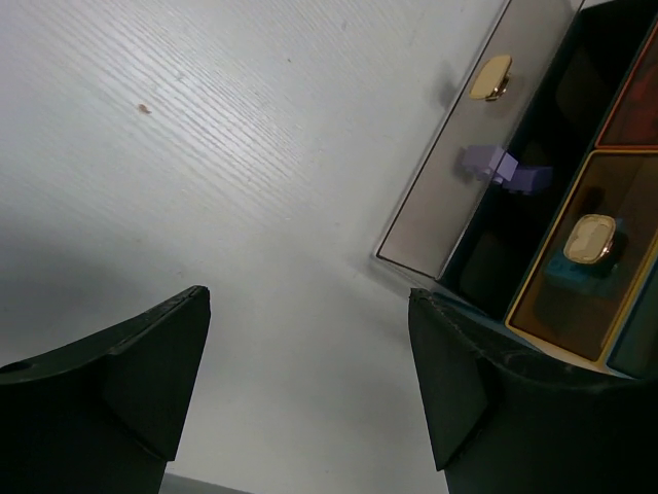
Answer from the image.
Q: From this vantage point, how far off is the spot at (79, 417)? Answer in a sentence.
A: In this image, the depth of the spot at (79, 417) is roughly 7.1 centimetres.
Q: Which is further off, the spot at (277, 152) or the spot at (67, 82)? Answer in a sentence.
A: Of the spot at (277, 152) and the spot at (67, 82), the one with the larger depth is the spot at (277, 152).
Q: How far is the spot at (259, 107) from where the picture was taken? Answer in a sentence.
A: The scene depth at the spot at (259, 107) is 27.1 centimetres.
